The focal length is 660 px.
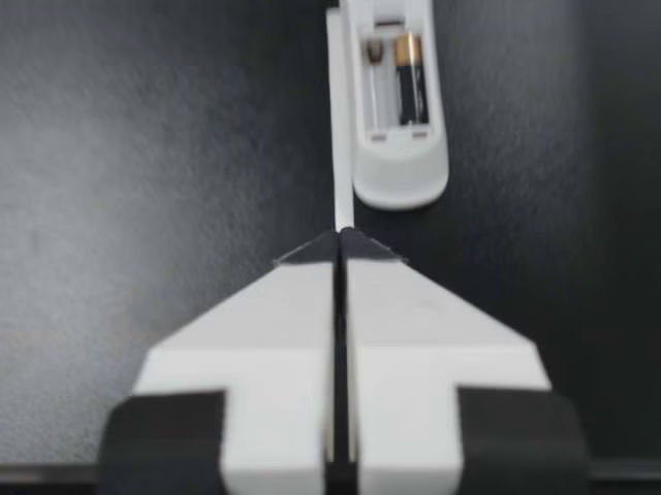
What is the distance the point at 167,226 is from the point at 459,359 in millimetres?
281

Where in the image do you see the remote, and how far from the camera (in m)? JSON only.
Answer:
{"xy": [398, 144], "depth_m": 0.311}

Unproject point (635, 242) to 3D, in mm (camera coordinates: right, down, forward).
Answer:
(150, -7, 319)

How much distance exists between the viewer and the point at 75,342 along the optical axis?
1.048 ft

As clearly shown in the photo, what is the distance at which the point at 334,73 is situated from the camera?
1.137 feet

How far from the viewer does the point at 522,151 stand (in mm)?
332

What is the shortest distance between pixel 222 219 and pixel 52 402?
12.0 centimetres

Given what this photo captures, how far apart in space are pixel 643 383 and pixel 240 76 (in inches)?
9.89

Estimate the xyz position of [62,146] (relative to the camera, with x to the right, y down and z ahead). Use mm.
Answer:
(-138, -58, 343)

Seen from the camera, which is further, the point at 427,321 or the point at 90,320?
the point at 90,320

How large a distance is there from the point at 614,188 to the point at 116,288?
251mm

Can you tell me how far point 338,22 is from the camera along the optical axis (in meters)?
0.352

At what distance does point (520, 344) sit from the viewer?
68 mm

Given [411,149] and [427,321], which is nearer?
[427,321]

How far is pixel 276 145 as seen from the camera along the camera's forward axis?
33.8cm

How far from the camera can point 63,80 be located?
13.84 inches

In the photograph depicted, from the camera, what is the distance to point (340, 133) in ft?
1.108

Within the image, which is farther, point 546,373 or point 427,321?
point 546,373
